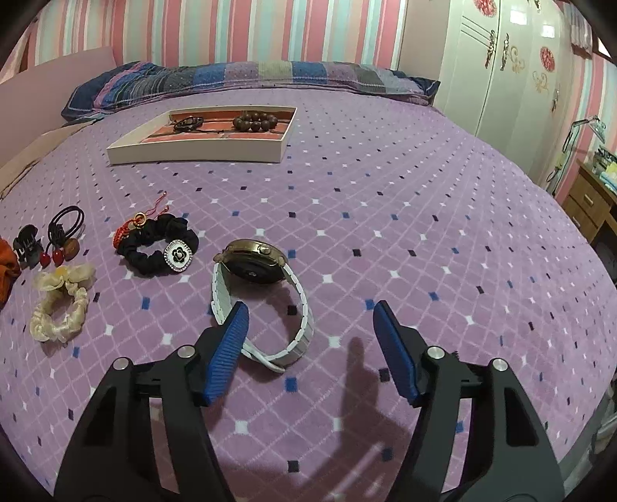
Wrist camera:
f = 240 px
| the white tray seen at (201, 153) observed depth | 12.0 in. |
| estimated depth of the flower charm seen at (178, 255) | 6.5 in. |
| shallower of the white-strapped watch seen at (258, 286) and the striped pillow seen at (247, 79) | The white-strapped watch. |
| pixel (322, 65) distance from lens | 37.7 in. |
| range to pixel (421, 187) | 11.8 in. |
